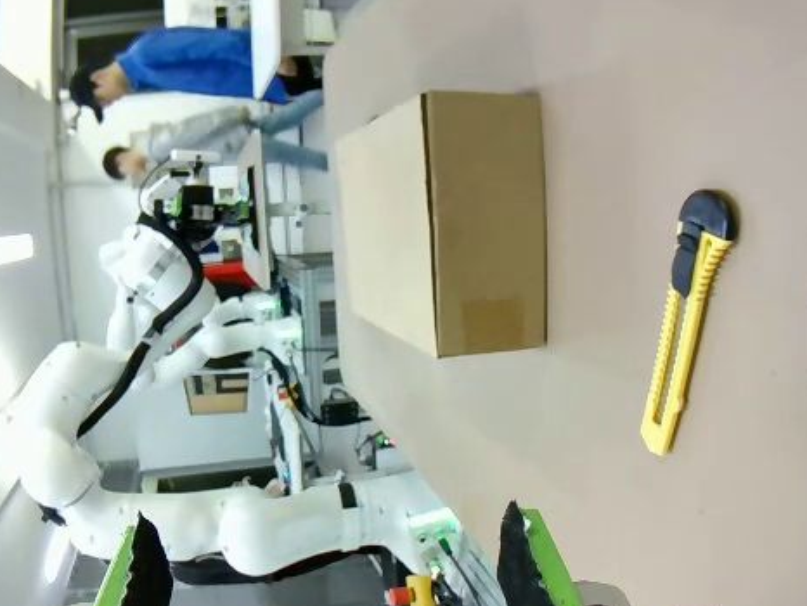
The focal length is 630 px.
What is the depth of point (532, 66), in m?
0.409
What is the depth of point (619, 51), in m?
0.311
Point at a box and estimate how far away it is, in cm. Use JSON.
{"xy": [442, 179], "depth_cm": 41.8}
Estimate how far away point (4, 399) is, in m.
3.831
